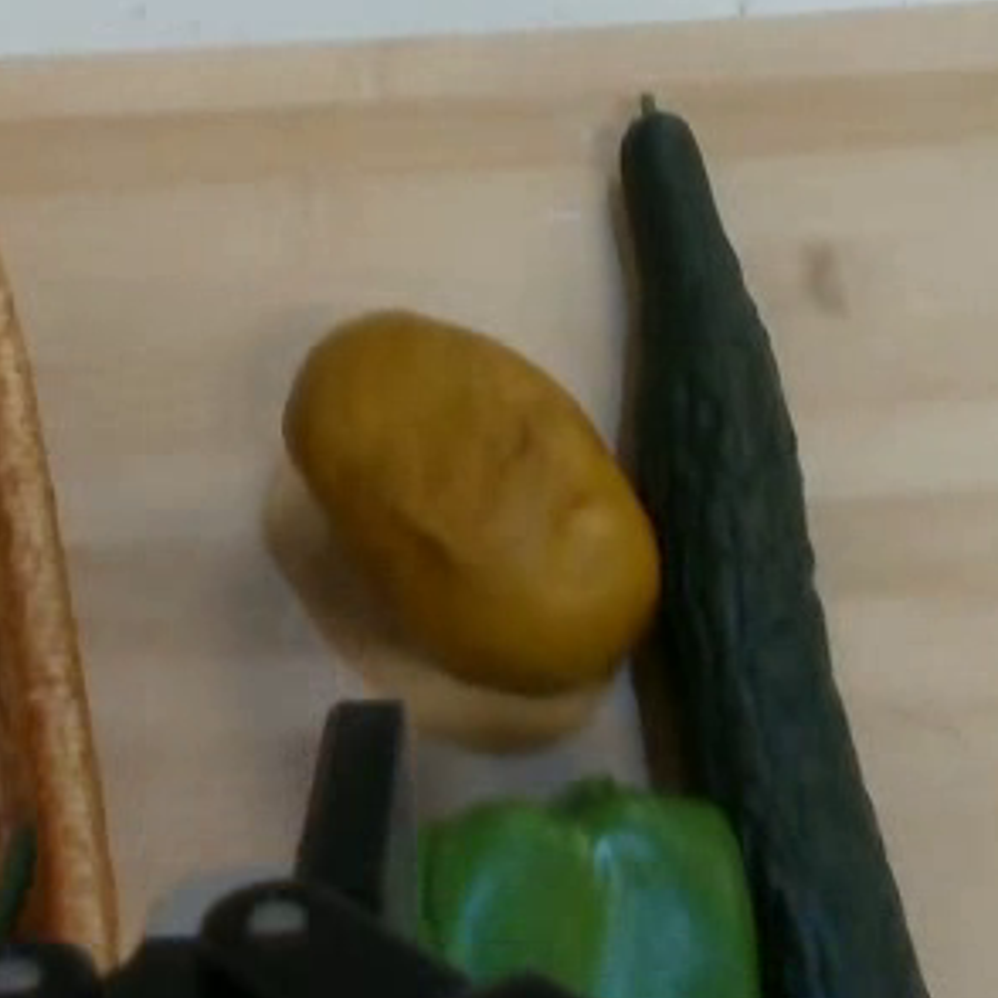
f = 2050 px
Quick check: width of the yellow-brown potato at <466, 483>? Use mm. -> 53 mm or so.
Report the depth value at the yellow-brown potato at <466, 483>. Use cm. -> Somewhere near 39.1 cm.
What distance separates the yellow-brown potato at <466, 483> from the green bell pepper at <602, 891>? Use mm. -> Just about 82 mm.
